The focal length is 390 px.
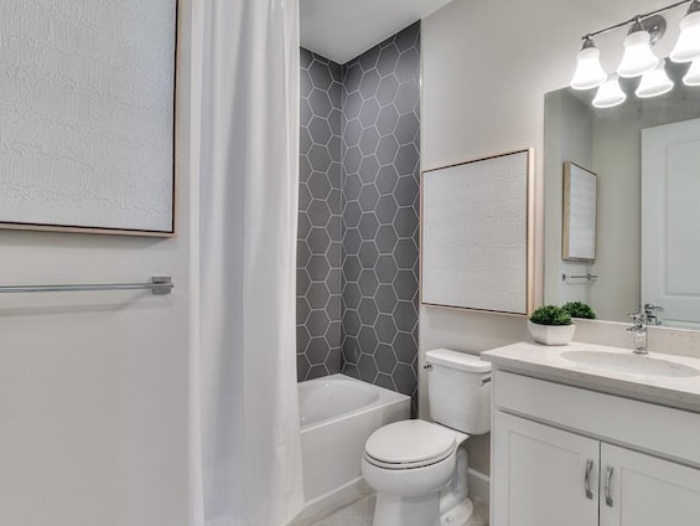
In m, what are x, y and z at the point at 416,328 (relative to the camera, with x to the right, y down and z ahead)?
(0.41, 0.40, 2.37)

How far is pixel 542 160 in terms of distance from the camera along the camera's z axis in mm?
1835

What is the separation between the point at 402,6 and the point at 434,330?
191 centimetres

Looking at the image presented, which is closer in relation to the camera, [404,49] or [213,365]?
[213,365]

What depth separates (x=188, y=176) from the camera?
1.38 m

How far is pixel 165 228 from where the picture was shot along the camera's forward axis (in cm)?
132

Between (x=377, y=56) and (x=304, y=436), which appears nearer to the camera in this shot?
(x=304, y=436)

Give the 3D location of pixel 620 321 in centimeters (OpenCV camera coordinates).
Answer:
(113, 25, 160)

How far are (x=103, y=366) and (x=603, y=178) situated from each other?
2053 mm

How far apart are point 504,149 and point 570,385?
1.22m

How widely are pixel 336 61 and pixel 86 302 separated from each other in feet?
7.92

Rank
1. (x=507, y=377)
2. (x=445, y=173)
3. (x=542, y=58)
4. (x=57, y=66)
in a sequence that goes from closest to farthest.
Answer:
(x=57, y=66)
(x=507, y=377)
(x=542, y=58)
(x=445, y=173)

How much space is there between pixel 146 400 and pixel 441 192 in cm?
175

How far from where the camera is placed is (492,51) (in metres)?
2.05

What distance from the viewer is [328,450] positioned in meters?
1.97

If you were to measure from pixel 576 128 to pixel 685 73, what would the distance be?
1.29 ft

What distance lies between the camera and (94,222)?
3.92 feet

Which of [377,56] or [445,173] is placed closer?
[445,173]

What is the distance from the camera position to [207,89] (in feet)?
5.02

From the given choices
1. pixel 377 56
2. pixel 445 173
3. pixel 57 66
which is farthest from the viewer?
pixel 377 56

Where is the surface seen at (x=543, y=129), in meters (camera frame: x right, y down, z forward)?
(0.92, -0.63, 1.84)

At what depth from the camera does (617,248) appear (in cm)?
162

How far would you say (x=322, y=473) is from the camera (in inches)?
76.9
